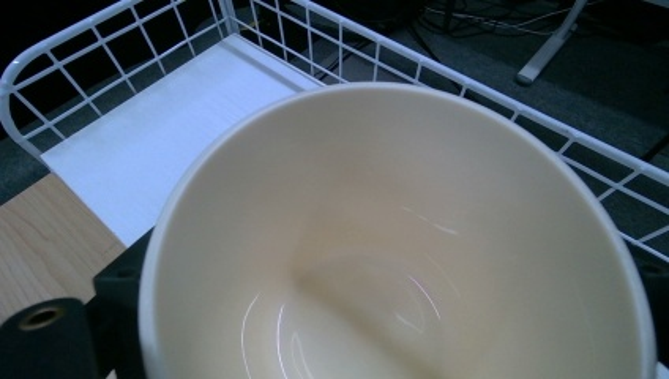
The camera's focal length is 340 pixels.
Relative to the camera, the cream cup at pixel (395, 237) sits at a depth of 5.2 in.
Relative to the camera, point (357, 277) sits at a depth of 5.3 in.
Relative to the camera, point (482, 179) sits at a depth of 3.7 in.
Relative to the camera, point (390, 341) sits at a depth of 4.8 in.
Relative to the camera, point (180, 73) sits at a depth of 9.2 in.
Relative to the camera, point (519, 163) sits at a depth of 3.4 in.
